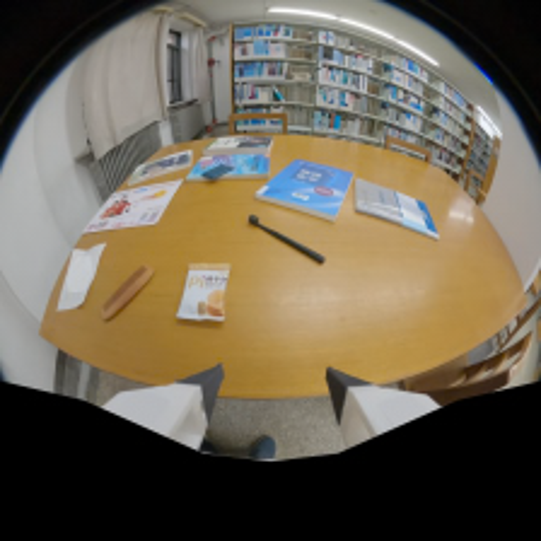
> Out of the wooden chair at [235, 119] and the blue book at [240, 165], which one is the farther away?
wooden chair
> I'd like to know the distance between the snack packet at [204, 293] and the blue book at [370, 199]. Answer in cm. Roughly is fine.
47
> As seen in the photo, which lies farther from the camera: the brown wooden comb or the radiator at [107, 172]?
radiator
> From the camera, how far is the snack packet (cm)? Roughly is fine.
30
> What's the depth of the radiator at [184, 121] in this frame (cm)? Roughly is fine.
230
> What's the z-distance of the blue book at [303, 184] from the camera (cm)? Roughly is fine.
51
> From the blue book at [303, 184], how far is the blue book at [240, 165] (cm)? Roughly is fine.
22
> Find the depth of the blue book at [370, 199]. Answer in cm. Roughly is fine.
49
